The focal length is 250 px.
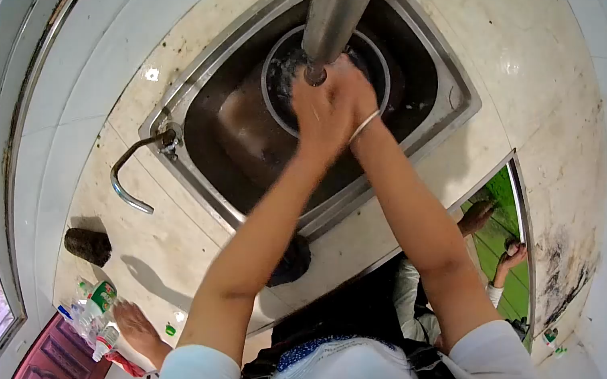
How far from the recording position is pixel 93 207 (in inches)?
17.33

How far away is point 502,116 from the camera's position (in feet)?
1.158

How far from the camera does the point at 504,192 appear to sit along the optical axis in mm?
532

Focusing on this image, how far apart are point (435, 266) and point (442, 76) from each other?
32.0 cm

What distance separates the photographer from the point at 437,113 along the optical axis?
0.375 meters

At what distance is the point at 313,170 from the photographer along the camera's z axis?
0.289 m

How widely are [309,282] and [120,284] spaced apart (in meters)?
0.517

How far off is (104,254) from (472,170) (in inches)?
33.03

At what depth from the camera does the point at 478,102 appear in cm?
34.4

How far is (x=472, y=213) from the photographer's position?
67.9 cm

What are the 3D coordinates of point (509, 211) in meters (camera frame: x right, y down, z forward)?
(0.608, 0.059, 0.539)

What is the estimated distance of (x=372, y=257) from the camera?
46.3 centimetres

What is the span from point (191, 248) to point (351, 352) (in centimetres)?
38.3

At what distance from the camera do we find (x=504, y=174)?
1.578 feet

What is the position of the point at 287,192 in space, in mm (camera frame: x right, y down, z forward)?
(-18, 4, 282)

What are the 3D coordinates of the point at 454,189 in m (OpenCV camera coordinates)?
(0.285, -0.003, 0.406)
